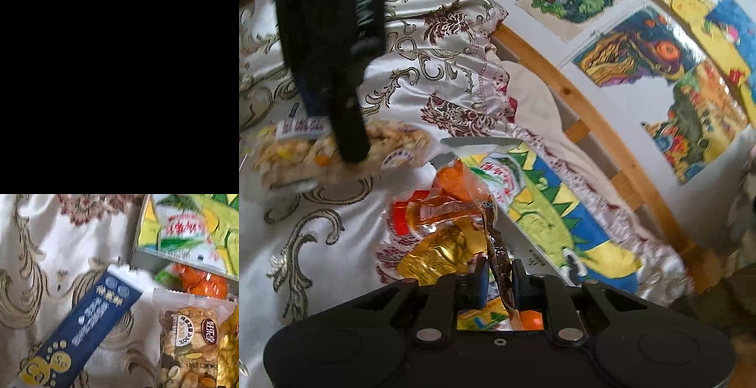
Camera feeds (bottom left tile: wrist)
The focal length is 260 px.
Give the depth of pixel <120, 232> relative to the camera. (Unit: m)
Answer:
0.324 m
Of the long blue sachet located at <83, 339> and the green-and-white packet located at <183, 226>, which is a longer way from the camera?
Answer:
the green-and-white packet
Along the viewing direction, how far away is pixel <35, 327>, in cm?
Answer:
22.4 cm
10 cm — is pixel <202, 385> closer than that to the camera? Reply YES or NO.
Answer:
NO
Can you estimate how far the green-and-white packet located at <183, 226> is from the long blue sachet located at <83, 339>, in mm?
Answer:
198 mm
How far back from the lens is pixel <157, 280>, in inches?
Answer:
11.3 in
